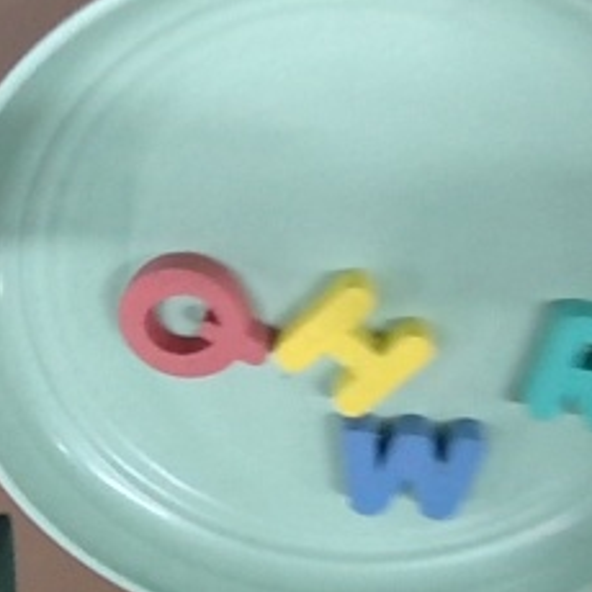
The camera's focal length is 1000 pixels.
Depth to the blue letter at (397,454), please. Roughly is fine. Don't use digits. two hundred sixty-nine millimetres
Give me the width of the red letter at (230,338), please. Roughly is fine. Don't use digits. thirty-two millimetres
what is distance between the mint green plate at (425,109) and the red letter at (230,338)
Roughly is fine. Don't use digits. seventy-seven millimetres
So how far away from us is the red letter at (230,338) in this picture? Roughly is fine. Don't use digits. two hundred fifty-three millimetres
